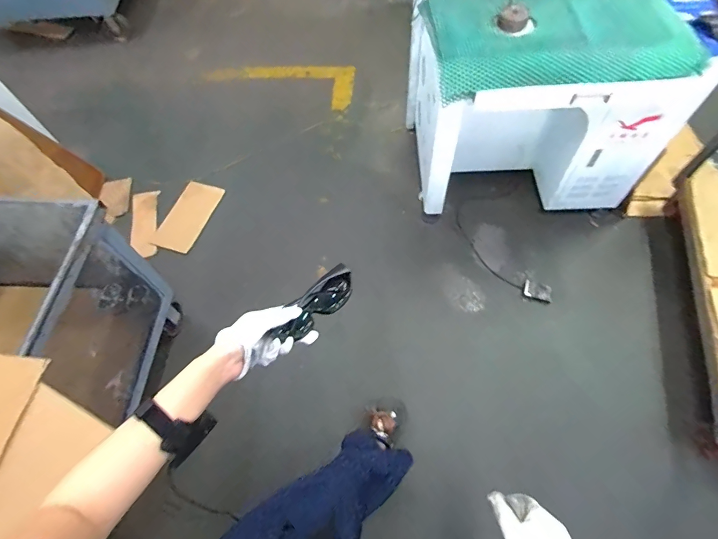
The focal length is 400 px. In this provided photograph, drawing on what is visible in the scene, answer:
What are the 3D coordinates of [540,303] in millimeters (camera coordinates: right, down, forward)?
(727, 135, 1602)

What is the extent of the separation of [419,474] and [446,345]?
467mm

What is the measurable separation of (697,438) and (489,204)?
112.1 cm

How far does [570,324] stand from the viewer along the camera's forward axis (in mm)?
1522

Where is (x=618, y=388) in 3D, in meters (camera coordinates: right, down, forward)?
(0.957, 0.441, 1.472)

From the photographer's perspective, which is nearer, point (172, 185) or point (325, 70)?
point (172, 185)

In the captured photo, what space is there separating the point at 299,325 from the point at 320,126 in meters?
1.815

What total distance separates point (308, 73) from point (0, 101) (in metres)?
1.478

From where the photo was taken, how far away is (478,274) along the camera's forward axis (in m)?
1.691

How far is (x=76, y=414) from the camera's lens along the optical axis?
2.547 feet

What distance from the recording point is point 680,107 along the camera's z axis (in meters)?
1.243

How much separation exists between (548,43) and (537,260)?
2.796 ft

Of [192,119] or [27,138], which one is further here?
[192,119]

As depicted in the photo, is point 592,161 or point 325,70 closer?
point 592,161

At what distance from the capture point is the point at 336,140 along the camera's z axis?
2.124m

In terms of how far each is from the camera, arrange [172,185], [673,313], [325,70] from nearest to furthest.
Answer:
[673,313] → [172,185] → [325,70]

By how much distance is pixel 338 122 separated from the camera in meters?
2.175

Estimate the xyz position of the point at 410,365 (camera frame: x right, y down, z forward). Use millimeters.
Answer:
(192, 358, 1491)

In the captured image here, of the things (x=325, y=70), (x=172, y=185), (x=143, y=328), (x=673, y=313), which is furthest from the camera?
(x=325, y=70)

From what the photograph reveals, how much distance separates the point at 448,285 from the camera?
66.19 inches

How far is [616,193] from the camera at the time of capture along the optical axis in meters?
1.653

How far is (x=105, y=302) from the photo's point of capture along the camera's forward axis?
1.369m

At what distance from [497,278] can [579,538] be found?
915 mm
